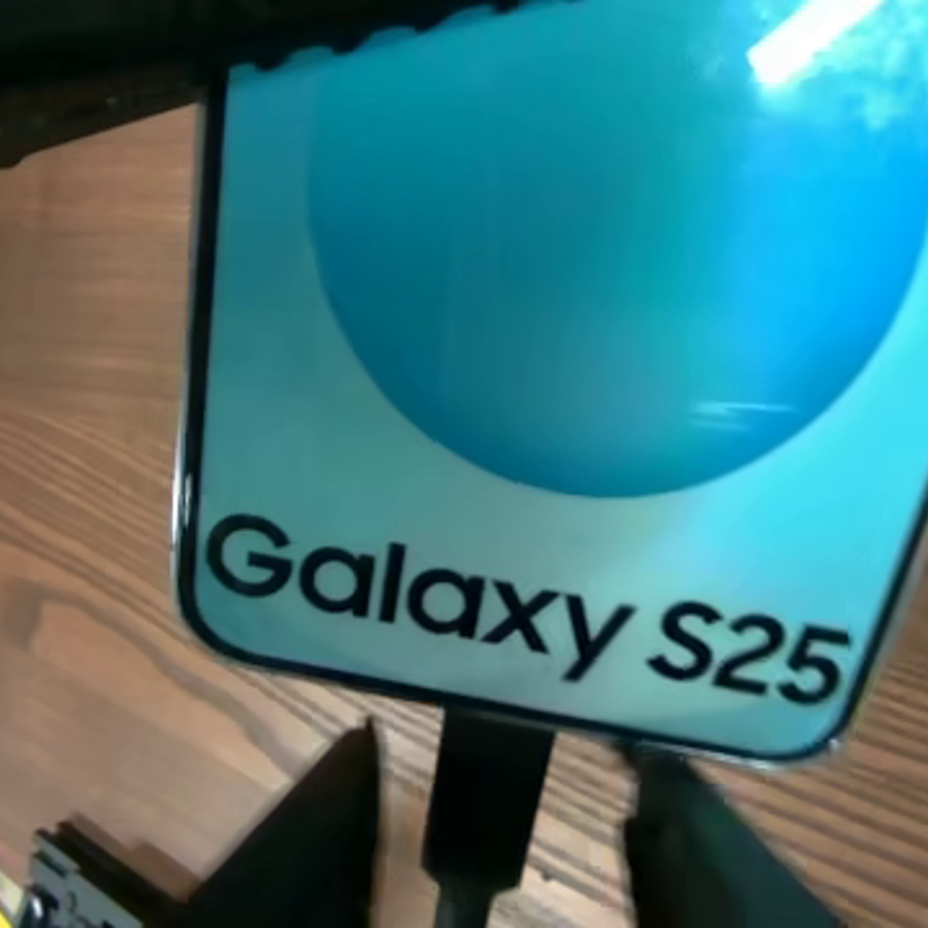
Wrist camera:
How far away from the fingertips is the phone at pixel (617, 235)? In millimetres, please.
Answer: 60 millimetres
